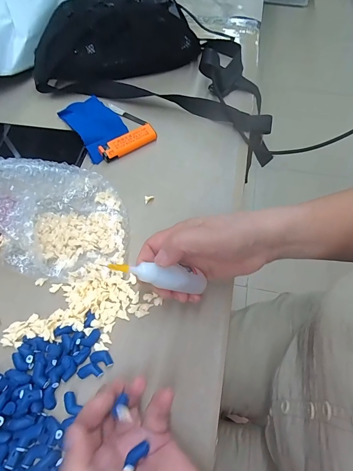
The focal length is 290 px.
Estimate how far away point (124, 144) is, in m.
0.398
